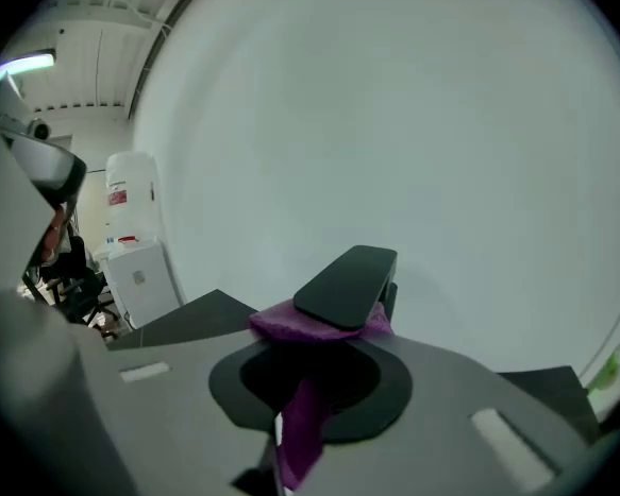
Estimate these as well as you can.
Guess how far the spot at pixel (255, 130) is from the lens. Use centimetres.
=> Its depth is about 26.5 cm.
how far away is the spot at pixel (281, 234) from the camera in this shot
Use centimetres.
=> That's 28.0 cm.
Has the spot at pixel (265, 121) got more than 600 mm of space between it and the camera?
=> nope
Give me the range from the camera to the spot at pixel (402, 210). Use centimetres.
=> Somewhere near 18.8 cm.
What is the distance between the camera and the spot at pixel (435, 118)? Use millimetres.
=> The camera is 138 mm from the spot at pixel (435, 118).
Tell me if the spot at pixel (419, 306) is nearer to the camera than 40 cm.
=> yep
